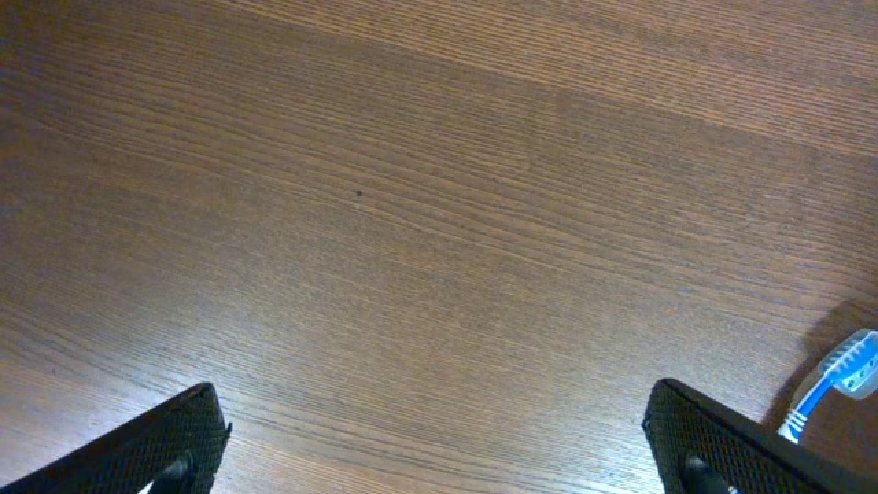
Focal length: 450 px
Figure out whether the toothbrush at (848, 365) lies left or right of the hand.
right
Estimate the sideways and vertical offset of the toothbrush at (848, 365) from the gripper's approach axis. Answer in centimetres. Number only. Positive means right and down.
(23.2, 9.8)
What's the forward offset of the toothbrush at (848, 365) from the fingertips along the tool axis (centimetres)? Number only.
12.5
